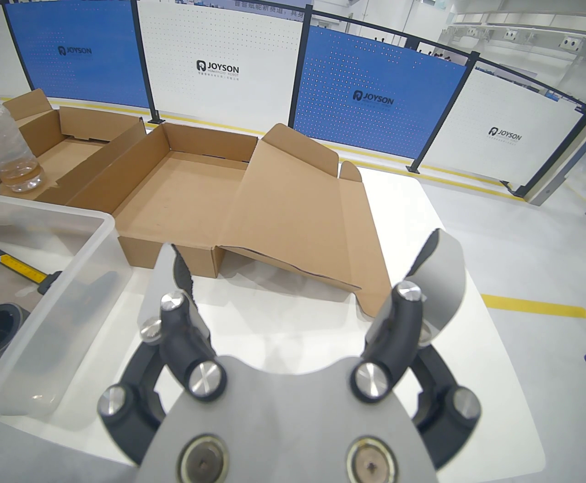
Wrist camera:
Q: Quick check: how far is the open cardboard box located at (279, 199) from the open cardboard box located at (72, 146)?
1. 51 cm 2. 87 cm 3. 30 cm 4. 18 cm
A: 1.
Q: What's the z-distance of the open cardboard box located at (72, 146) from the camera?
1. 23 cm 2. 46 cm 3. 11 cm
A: 2.
